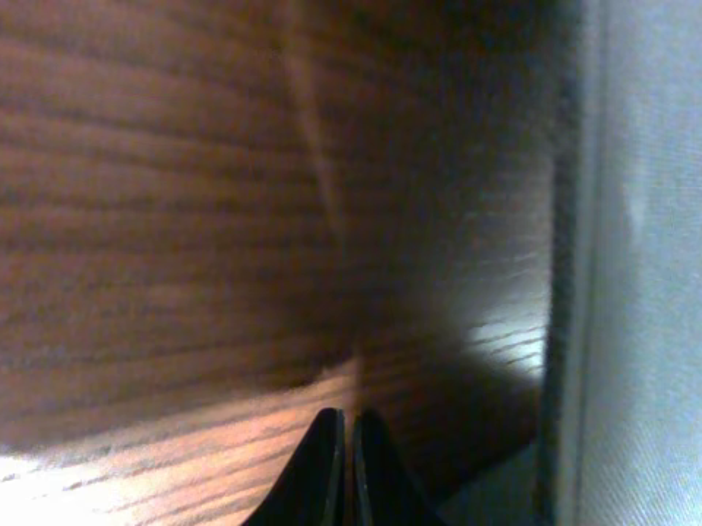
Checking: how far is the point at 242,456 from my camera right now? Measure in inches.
About 4.0in
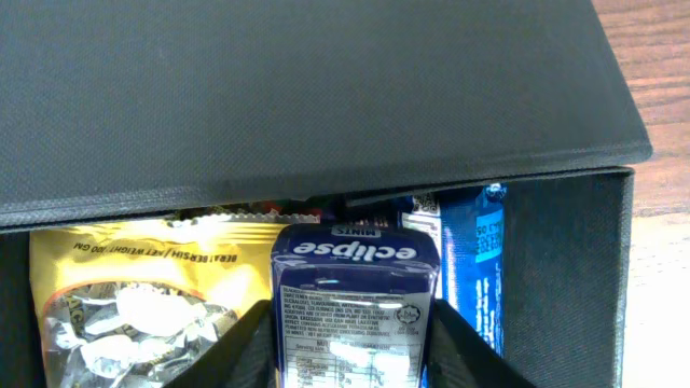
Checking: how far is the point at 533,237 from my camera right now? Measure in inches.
About 5.1in
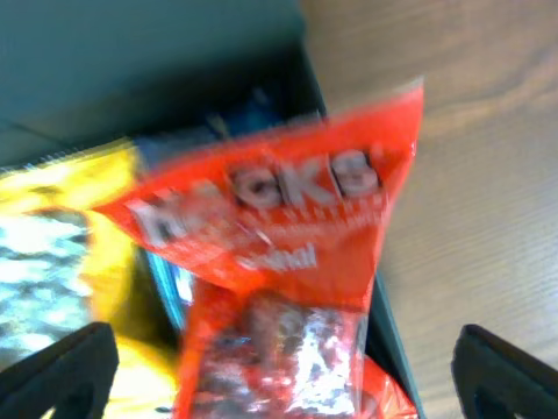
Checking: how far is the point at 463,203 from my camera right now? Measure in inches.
About 9.8in
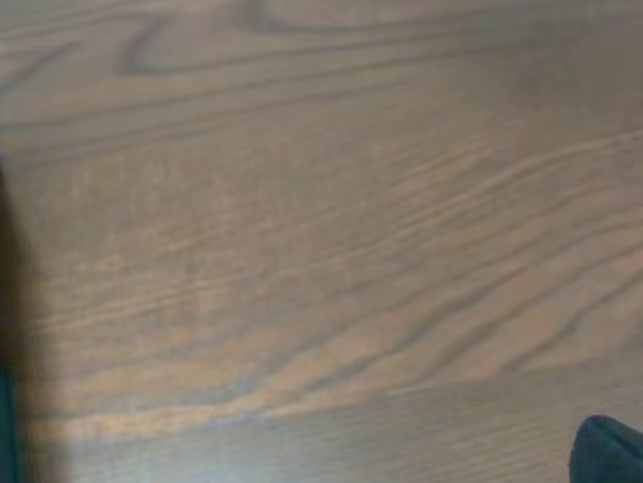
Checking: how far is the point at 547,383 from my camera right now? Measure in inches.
About 14.0in
